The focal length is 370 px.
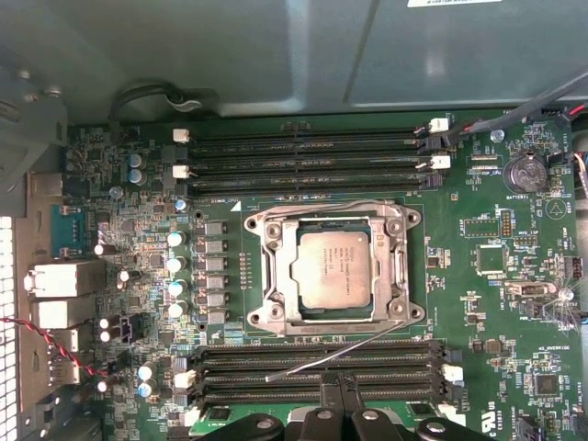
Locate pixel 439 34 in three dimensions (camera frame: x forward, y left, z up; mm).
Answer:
(135, -54, 71)

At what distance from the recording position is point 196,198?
0.216 metres

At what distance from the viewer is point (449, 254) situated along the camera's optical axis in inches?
8.37

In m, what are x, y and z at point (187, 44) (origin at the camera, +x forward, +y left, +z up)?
(0.143, 0.042, 0.071)

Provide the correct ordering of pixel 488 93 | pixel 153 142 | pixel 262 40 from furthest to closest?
pixel 153 142
pixel 488 93
pixel 262 40

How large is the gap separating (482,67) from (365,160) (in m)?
0.074

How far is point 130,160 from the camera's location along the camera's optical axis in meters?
0.211

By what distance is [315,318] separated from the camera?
0.211m

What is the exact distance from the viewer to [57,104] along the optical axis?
0.176 m

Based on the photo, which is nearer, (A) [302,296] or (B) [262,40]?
(B) [262,40]

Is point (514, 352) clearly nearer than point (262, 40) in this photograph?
No

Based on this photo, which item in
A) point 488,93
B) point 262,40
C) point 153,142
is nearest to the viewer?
point 262,40

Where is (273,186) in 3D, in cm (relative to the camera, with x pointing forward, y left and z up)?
(21.4, 1.2, 2.2)

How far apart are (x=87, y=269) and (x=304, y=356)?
0.429 feet

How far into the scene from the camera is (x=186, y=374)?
0.198 m

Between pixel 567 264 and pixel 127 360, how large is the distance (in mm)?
265

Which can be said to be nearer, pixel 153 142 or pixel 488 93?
pixel 488 93

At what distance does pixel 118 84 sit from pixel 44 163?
0.069 meters

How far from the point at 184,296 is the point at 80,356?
0.068m

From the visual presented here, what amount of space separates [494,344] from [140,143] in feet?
0.785

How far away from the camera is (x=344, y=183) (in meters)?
0.212

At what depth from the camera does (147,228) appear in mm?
217

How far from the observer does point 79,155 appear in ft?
0.718
